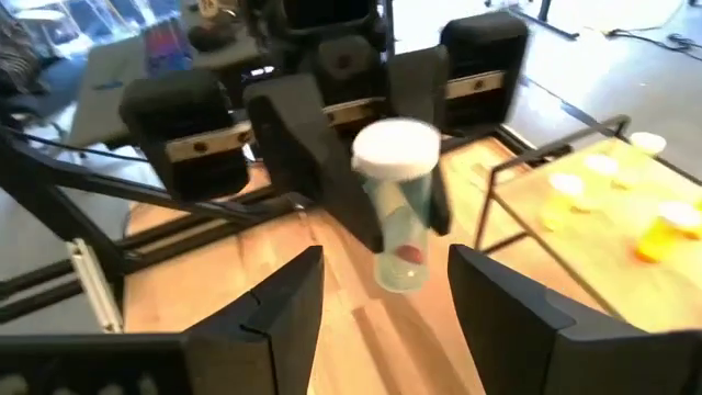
More than 0.01 m wide: is that true of the white cap at x=396, y=148? Answer in JSON.
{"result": true}

